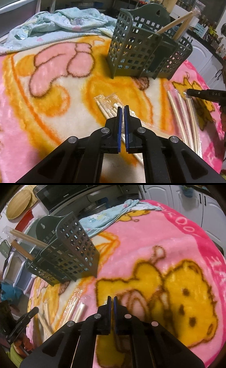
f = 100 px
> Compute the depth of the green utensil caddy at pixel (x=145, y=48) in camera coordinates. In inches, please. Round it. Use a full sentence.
From the look of it, the green utensil caddy at pixel (x=145, y=48) is 6 inches from the camera.
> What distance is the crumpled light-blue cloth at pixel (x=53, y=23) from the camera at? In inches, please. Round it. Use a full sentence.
From the look of it, the crumpled light-blue cloth at pixel (x=53, y=23) is 9 inches from the camera.
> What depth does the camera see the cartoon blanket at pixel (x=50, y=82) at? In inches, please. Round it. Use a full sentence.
From where the picture was taken, the cartoon blanket at pixel (x=50, y=82) is about 6 inches away.
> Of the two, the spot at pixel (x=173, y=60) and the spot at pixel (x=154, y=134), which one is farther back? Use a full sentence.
Checking the spot at pixel (x=173, y=60) against the spot at pixel (x=154, y=134), the farther from the camera turns out to be the spot at pixel (x=173, y=60).
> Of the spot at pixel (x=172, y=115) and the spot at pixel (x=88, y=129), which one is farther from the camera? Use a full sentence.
Checking the spot at pixel (x=88, y=129) against the spot at pixel (x=172, y=115), the farther from the camera turns out to be the spot at pixel (x=172, y=115).
